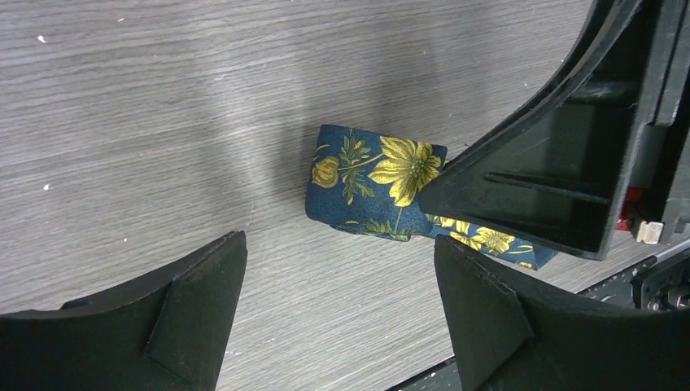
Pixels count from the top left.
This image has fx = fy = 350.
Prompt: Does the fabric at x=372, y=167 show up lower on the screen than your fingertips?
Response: No.

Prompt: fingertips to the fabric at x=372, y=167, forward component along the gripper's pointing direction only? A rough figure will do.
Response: Around 45 mm forward.

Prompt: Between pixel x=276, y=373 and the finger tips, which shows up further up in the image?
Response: The finger tips are further up in the image.

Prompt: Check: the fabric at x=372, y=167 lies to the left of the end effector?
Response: No

